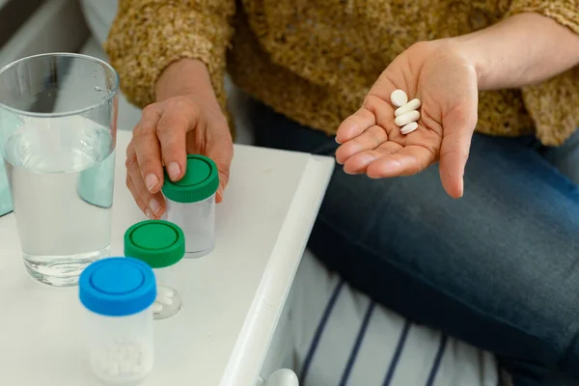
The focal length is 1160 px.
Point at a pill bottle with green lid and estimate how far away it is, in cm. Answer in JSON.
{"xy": [194, 204], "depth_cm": 89.9}
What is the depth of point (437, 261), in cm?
112.3
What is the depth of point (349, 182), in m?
1.173
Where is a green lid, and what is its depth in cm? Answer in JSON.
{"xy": [155, 243], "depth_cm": 79.7}
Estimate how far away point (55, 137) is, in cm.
82.4
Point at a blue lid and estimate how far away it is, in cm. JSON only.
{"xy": [117, 287], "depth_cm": 74.2}
